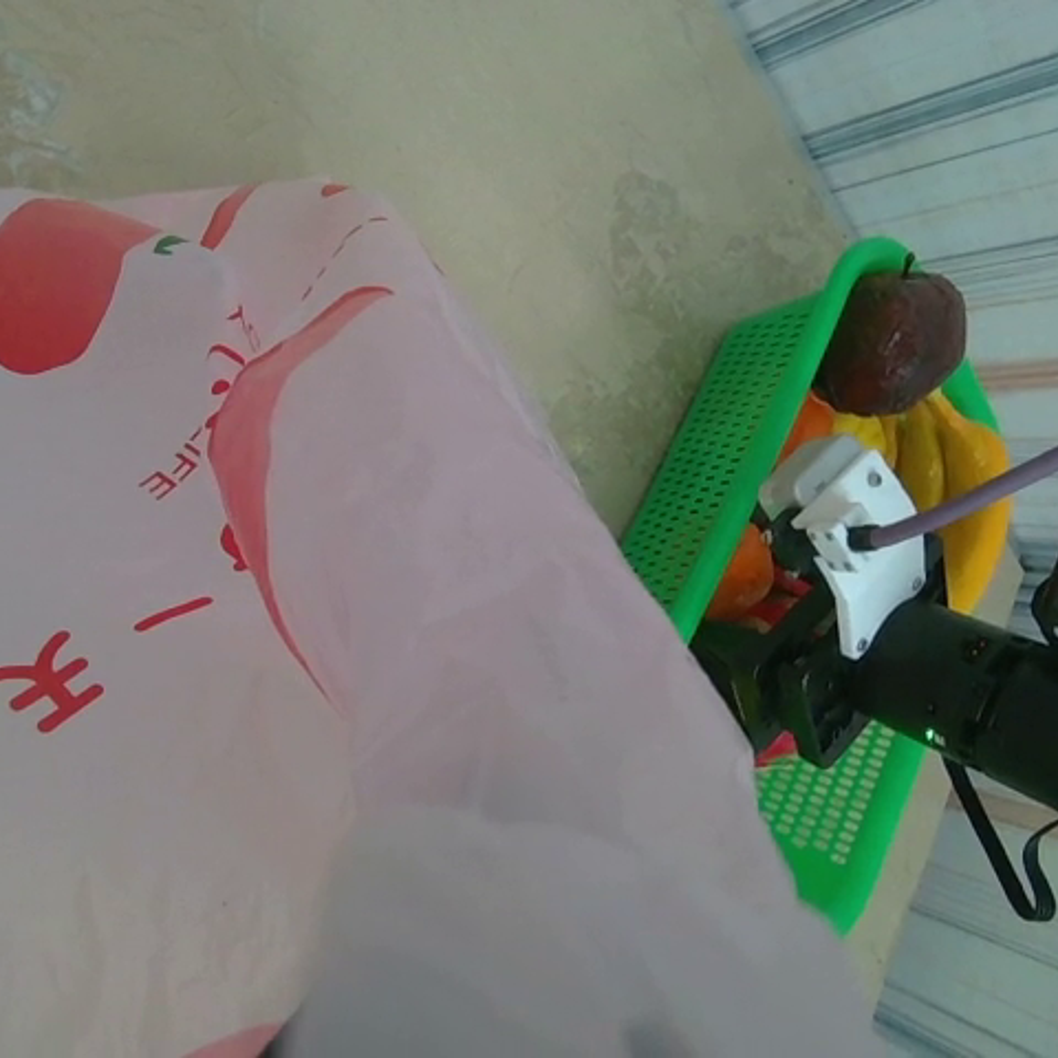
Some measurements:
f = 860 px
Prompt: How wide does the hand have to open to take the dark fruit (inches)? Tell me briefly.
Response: Close to 2.5 in.

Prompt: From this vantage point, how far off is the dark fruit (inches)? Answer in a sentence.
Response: The dark fruit sits about 17.8 in away.

